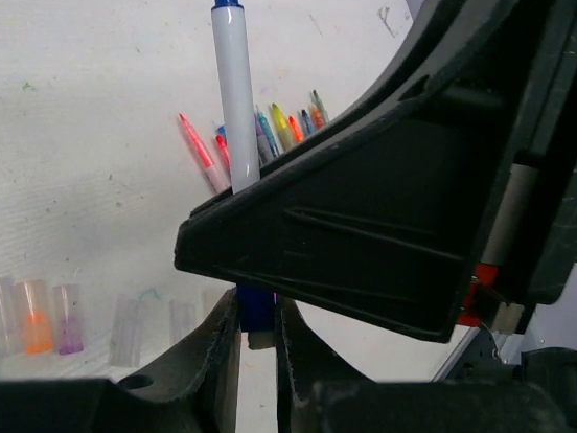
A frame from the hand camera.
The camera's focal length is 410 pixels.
**Question:** Given the spot at pixel (197, 361) and the spot at pixel (61, 297), return the one farther from the camera. Use a full sentence.
**Answer:** In terms of distance to the camera, between the spot at pixel (197, 361) and the spot at pixel (61, 297) the larger belongs to the spot at pixel (61, 297).

**Question:** between the spot at pixel (258, 90) and the spot at pixel (152, 230) which is further from camera
Use a full sentence.
**Answer:** From the camera's viewpoint, the farther of the spot at pixel (258, 90) and the spot at pixel (152, 230) is the spot at pixel (258, 90).

**Question:** how far the spot at pixel (50, 32) from the spot at pixel (156, 19)
A rough figure will do. Use a full sentence.
**Answer:** The Euclidean distance from the spot at pixel (50, 32) to the spot at pixel (156, 19) measures 8 cm.

**Question:** Depth of the spot at pixel (50, 32) from the viewer? A rough figure will do. Use a full sentence.
**Answer:** Along the camera's viewing axis, the spot at pixel (50, 32) is 26 cm out.

**Question:** Depth to the spot at pixel (285, 366), please. A rough figure will do. Use a full sentence.
**Answer:** In camera coordinates, the spot at pixel (285, 366) has a depth of 8 cm.

